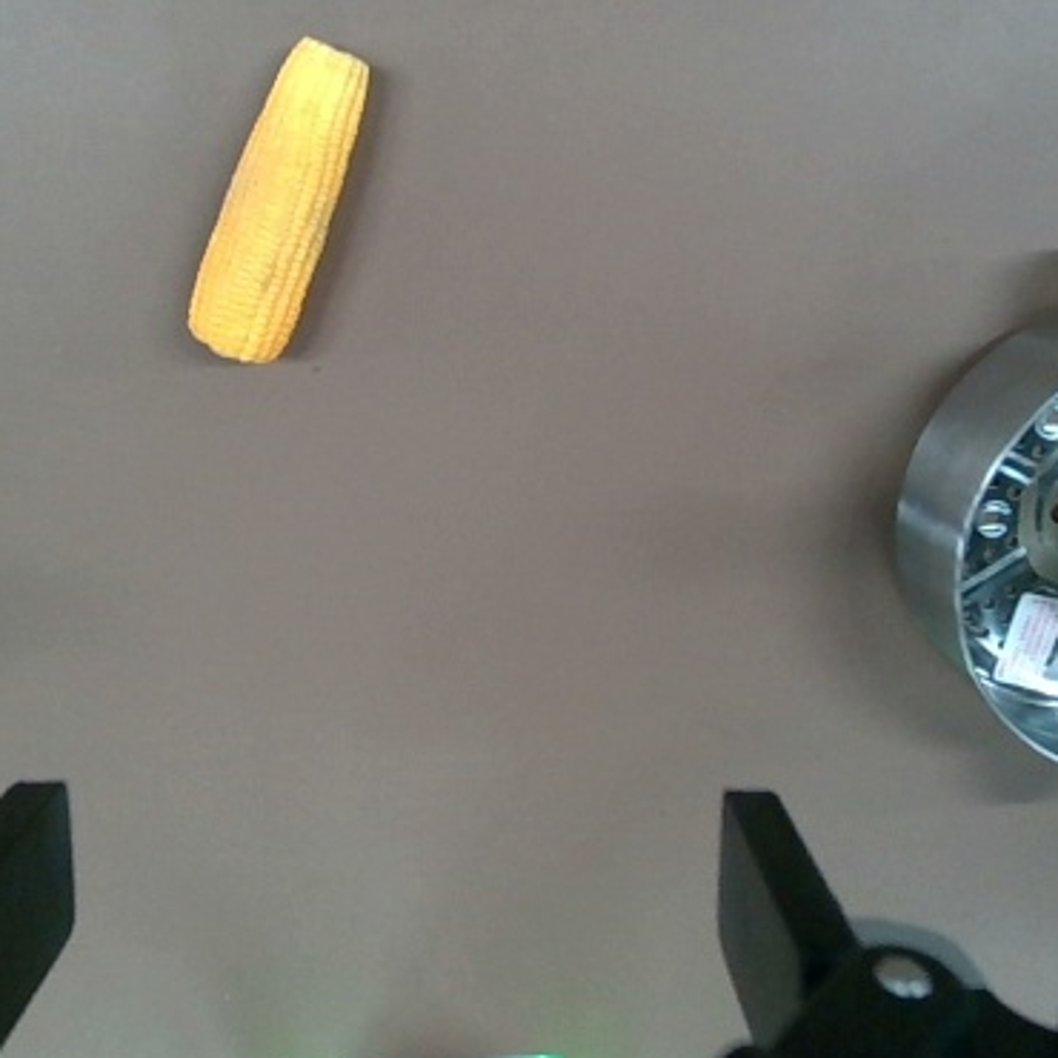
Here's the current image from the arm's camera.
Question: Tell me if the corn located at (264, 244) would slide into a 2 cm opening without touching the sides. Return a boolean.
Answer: False

